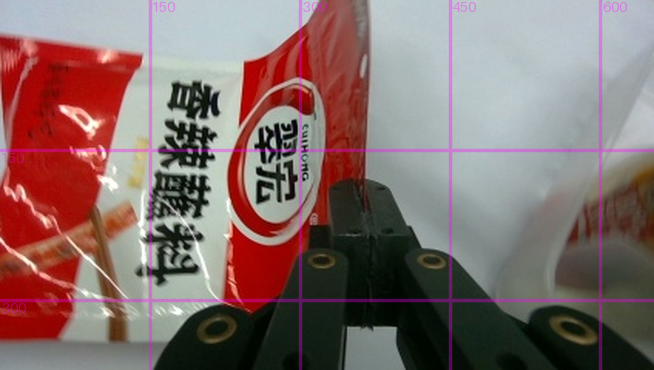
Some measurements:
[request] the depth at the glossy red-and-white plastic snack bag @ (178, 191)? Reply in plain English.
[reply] About 6.4 inches.
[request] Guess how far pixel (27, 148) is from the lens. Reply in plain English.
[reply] About 6.0 inches.
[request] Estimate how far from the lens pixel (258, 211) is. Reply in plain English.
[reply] Pixel (258, 211) sits about 6.5 inches away.
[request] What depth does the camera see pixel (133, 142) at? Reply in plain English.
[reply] Looks like 6.5 inches.
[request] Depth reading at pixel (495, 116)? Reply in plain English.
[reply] The camera is 8.6 inches from pixel (495, 116).
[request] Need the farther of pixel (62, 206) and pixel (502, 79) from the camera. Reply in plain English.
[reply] Probably pixel (502, 79).
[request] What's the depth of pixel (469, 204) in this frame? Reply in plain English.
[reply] About 7.5 inches from the camera.
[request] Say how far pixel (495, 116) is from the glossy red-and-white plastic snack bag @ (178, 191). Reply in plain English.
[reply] I get 7.7 inches.
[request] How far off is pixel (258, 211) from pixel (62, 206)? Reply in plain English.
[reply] approx 3.4 inches
